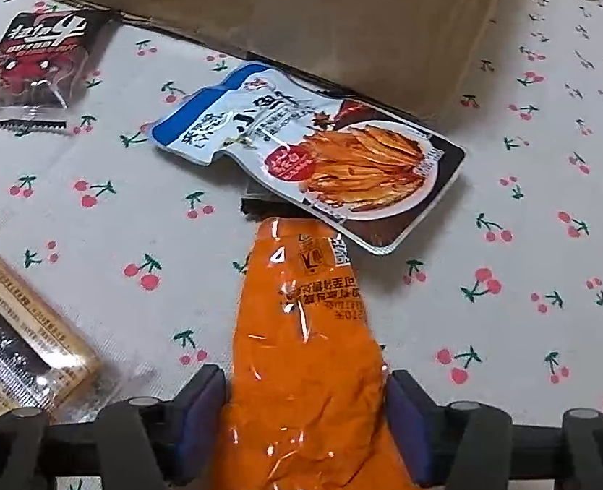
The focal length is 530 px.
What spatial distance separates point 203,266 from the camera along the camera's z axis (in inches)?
7.52

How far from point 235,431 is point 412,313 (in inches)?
3.50

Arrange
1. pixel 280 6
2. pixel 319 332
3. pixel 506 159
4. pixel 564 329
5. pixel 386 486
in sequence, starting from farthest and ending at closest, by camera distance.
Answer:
1. pixel 506 159
2. pixel 280 6
3. pixel 564 329
4. pixel 319 332
5. pixel 386 486

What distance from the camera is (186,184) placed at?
20.9 centimetres

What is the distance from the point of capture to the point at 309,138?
207 mm

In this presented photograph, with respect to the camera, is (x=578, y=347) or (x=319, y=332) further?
(x=578, y=347)

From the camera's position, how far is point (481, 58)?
0.946ft

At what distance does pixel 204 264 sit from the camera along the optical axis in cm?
19.1

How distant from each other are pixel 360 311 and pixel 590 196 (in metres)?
0.16

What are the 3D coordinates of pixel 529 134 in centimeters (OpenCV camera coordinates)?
(11.7, -5.7, 25.6)

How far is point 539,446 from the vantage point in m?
0.08

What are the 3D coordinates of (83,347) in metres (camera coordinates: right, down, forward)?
(-0.065, 0.030, 0.150)

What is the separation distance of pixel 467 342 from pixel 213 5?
0.605ft

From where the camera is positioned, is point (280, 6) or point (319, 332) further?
point (280, 6)

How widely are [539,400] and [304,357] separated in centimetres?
10.0

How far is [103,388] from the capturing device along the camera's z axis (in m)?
0.16

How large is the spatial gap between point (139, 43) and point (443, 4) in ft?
0.50

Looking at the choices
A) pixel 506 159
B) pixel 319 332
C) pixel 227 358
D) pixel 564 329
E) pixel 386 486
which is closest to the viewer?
pixel 386 486

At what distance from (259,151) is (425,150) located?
67mm

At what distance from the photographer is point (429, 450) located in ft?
0.31

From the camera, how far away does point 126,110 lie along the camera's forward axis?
0.23 m

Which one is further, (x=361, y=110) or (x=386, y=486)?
(x=361, y=110)

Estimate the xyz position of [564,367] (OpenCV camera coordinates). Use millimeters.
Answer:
(102, 47, 188)
